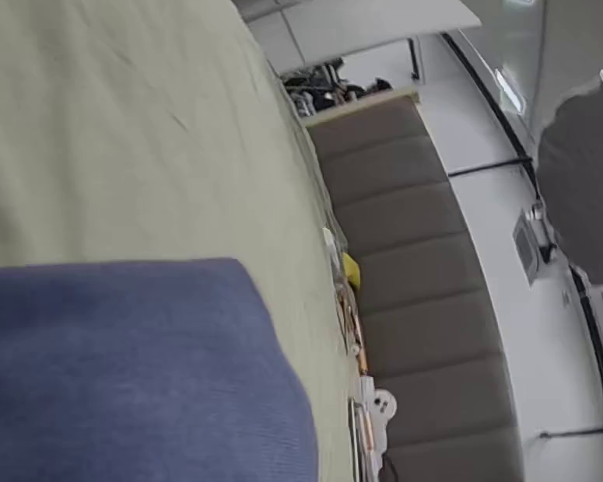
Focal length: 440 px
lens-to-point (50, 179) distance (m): 0.127
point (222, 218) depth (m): 0.292
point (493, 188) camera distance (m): 7.219
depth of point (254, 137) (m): 0.520
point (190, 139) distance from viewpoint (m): 0.283
